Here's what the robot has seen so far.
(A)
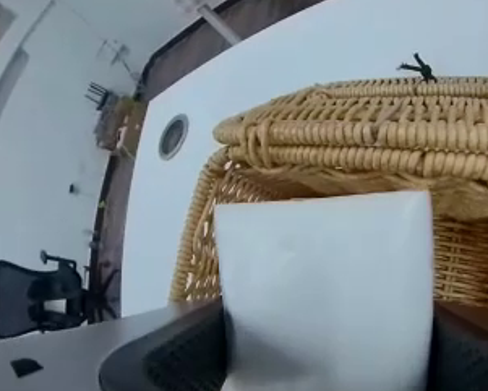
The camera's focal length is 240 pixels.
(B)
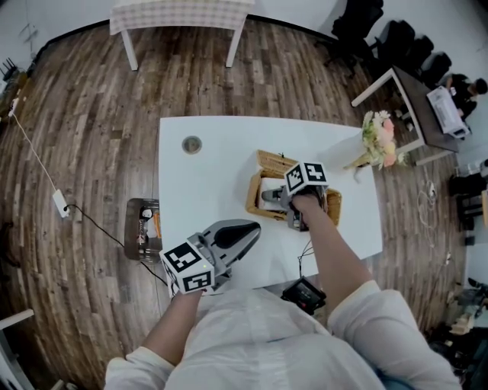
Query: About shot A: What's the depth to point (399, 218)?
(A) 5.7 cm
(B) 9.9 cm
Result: A
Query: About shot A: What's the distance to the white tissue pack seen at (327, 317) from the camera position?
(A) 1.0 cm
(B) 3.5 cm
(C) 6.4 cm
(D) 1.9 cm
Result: C
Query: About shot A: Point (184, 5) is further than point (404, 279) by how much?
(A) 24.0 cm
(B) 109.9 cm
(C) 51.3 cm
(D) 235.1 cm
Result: B
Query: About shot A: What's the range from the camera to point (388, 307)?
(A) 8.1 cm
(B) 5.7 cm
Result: B
